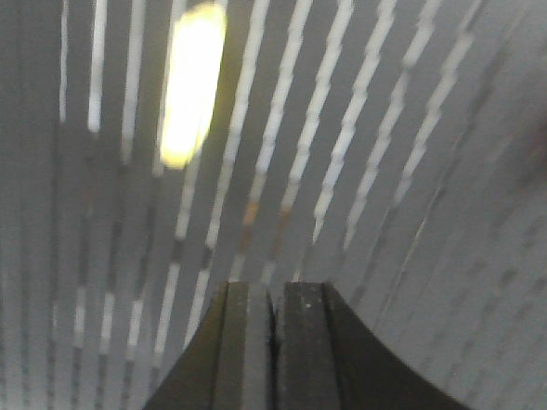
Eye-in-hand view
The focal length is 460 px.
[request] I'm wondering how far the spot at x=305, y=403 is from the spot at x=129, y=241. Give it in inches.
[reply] 7 inches
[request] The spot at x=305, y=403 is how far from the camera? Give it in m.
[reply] 0.07 metres
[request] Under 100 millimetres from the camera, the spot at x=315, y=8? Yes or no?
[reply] no
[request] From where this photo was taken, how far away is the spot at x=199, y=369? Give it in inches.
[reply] 3 inches
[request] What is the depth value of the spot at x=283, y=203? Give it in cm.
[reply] 22 centimetres
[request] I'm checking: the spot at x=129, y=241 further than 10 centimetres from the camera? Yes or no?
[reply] yes
